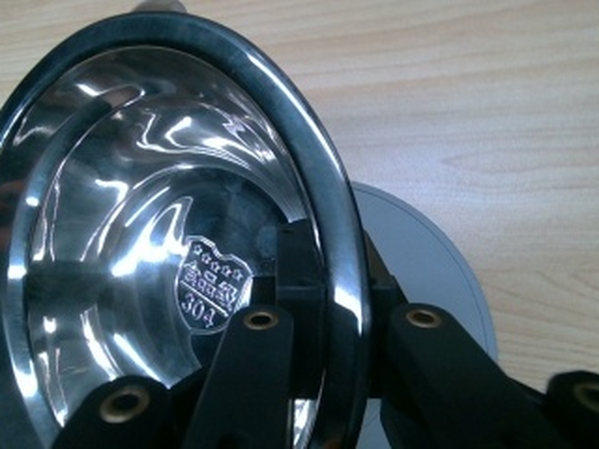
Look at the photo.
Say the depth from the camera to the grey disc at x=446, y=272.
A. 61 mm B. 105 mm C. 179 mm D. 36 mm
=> C.
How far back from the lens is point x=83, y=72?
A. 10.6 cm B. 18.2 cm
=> A.
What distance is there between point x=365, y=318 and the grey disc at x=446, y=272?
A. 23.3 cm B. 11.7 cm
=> B.
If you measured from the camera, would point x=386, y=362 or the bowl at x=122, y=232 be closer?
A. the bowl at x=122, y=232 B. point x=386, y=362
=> B.
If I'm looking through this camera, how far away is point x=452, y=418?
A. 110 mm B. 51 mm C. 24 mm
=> B.
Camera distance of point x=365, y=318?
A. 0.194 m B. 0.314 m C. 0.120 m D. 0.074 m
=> D.
